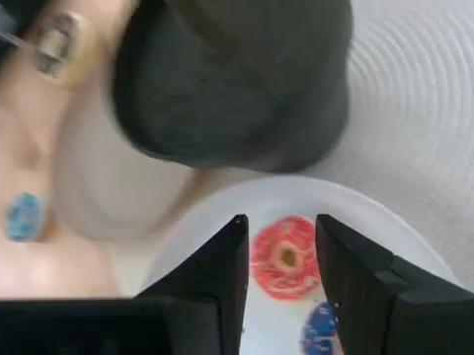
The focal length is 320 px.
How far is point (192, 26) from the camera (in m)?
0.16
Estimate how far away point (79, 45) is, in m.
0.33
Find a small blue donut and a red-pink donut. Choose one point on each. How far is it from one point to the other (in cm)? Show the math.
Small blue donut: at (24, 217), depth ≈ 31.1 cm
Red-pink donut: at (284, 267), depth ≈ 17.6 cm
Gap across the image ≈ 24.4 cm
Depth gap = 31.1 - 17.6 = 13.5 cm
Straight-line distance = sqrt(gap across the image^2 + depth gap^2) = sqrt(24.4^2 + 13.5^2) = 27.9 cm
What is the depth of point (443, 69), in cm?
18.4
